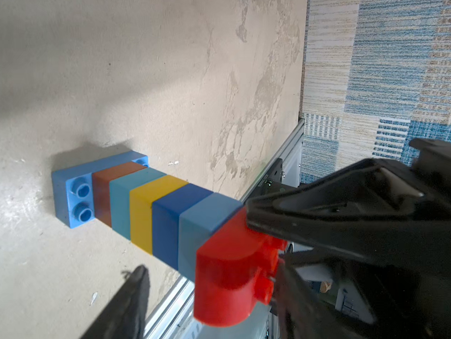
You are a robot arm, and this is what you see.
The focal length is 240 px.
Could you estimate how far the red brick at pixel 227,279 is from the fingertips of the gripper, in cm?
0.4 cm
